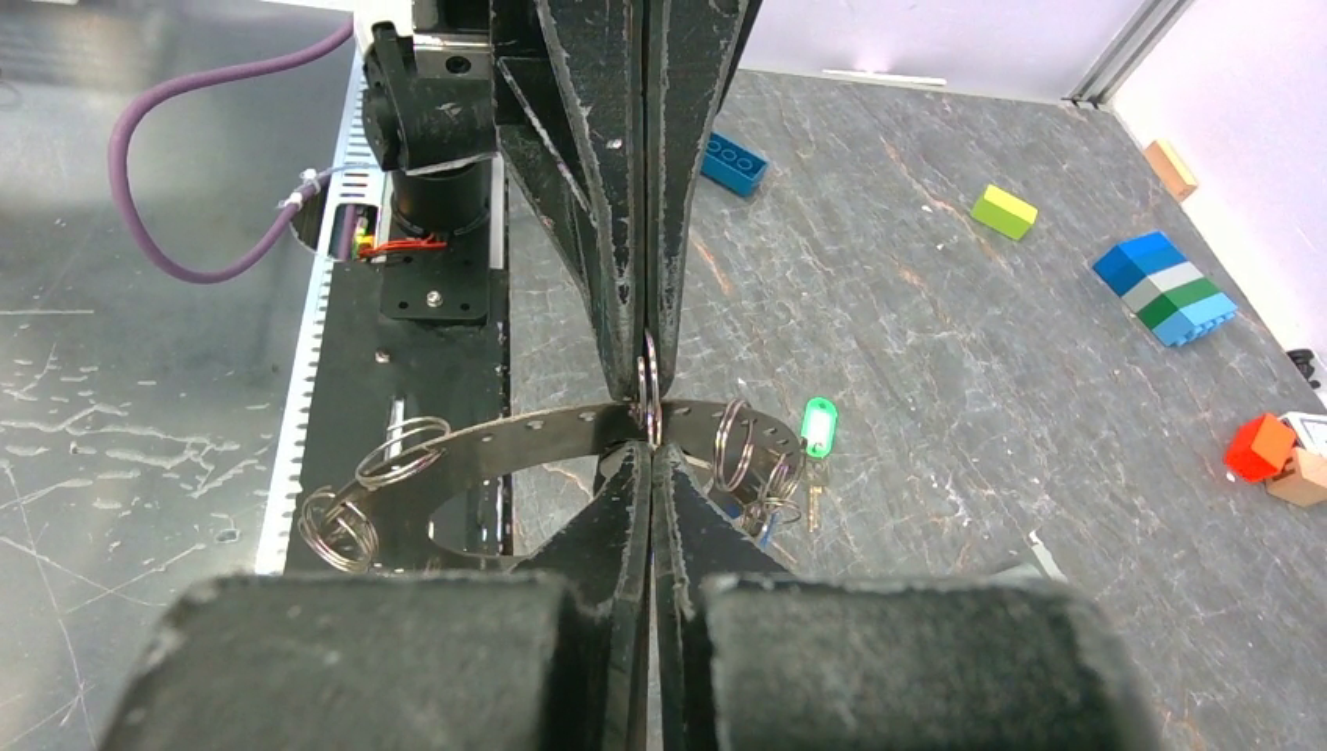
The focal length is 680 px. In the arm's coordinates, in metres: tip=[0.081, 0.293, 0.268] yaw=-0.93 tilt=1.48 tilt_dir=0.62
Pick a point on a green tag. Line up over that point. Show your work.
Green tag: at (822, 413)
Spot straight below the gripper: (562, 672)
Offset right in the picture ≈ 0.168 m
Offset up in the picture ≈ 0.173 m
Picture right, in the arm's axes = (cos(yaw), sin(yaw)) = (cos(-0.93), sin(-0.93)) = (0.598, -0.802)
Picture up, in the arm's axes = (-sin(yaw), cos(yaw)) = (0.802, 0.598)
Move = offset right × picture right + offset up × picture up = 0.168 × (0.598, -0.802) + 0.173 × (0.802, 0.598) = (0.239, -0.031) m
Goal = tip + move = (0.081, 0.293) + (0.239, -0.031) = (0.320, 0.262) m
Distance to move = √(0.239² + (-0.031)²) = 0.241 m
Lined up already (within 0.02 m)? 0.241 ≥ 0.02, so no
